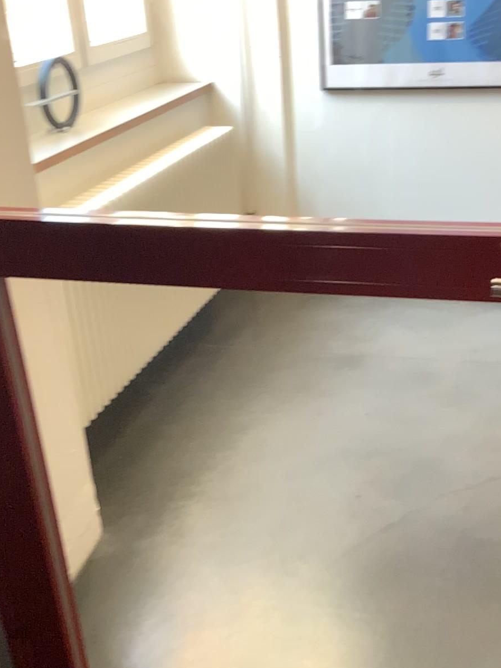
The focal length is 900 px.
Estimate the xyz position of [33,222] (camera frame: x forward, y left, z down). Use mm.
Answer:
(1338, 312, -160)

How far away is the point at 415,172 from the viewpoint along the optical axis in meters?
3.85

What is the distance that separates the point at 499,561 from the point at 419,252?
4.37 feet

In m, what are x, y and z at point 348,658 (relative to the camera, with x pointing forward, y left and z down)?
(1.96, -0.22, 0.73)

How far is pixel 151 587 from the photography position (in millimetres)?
2248

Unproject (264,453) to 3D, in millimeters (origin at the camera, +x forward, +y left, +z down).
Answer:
(2819, -44, 376)

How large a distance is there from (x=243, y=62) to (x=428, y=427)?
6.08 ft

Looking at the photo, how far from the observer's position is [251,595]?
2.20 m

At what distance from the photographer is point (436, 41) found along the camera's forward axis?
11.8ft

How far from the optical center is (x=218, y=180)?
374 centimetres

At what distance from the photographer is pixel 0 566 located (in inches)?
64.6

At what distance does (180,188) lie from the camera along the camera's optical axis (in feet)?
11.3

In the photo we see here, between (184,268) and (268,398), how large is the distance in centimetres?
189

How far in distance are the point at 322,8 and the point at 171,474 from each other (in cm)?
203

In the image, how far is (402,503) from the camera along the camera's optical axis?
2511 millimetres

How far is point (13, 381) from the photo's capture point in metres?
1.46
